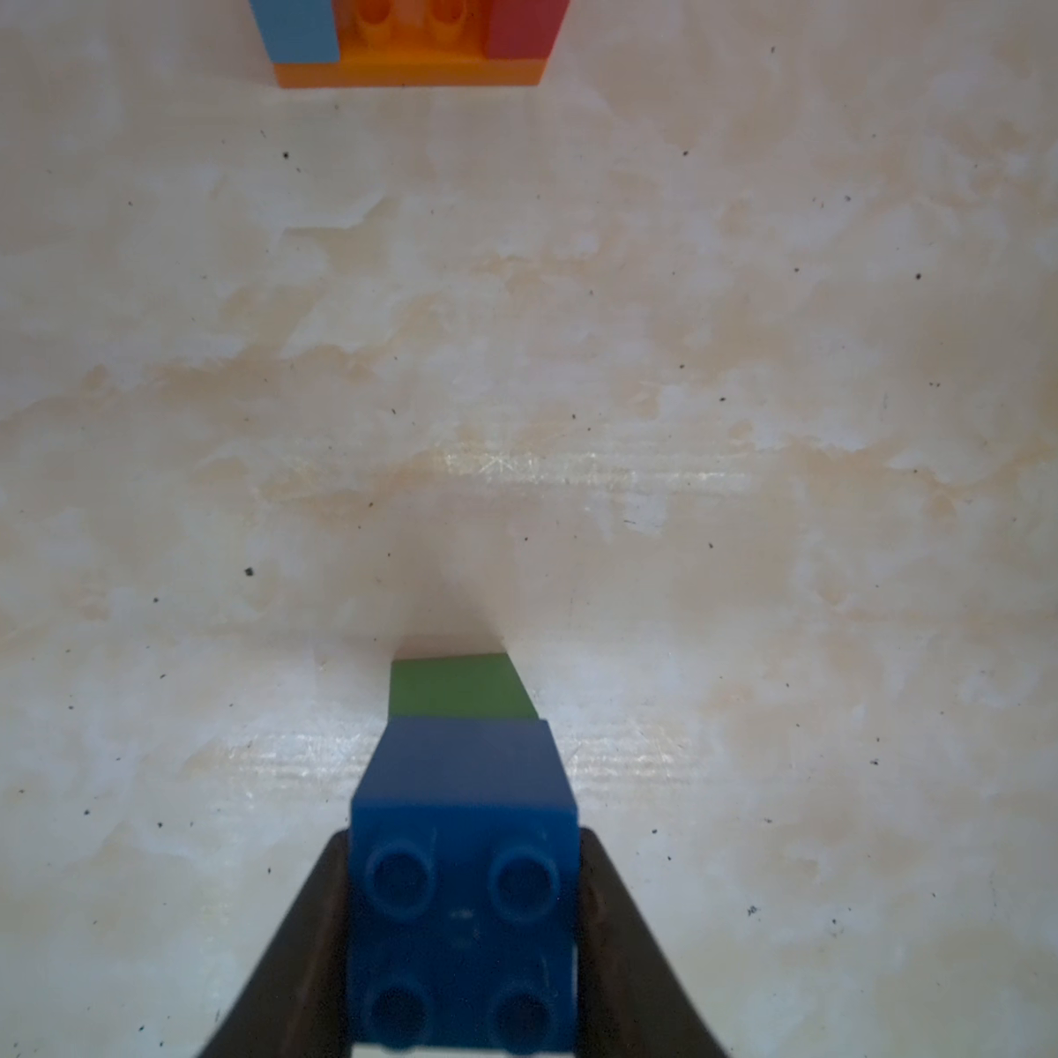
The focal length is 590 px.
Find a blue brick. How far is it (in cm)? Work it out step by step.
Pixel: (463, 813)
Opposite edges: (351, 882), (577, 887)
Size in pixels = √((577 − 351)² + (887 − 882)²) = 226 px
Real size ≈ 3.0 cm
Depth = focal length × real size ÷ size in pixels = 590 × 3.0 ÷ 226 = 7.8 cm
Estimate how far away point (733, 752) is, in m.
0.169
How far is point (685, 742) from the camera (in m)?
0.167
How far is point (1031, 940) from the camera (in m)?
0.184
